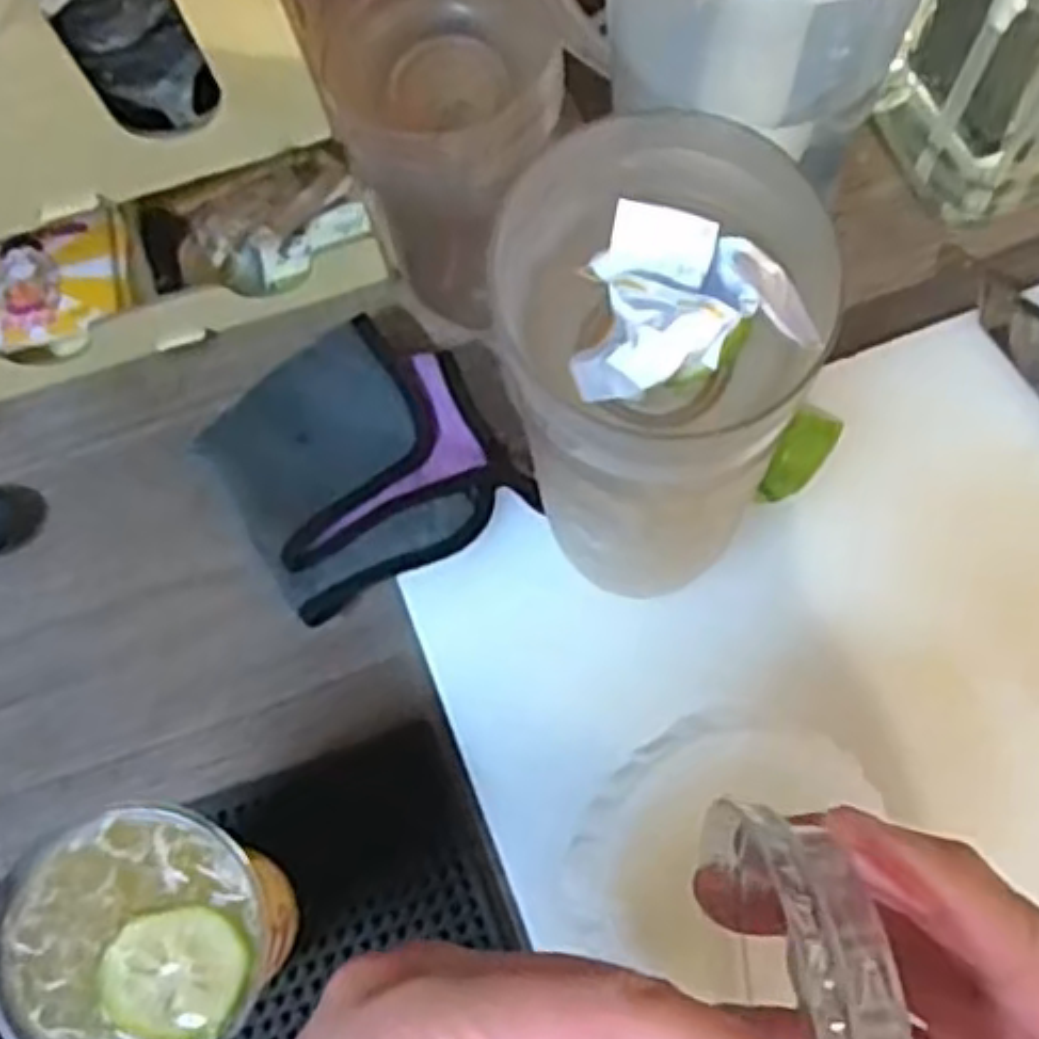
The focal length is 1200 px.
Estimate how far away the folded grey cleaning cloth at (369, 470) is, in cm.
56.2
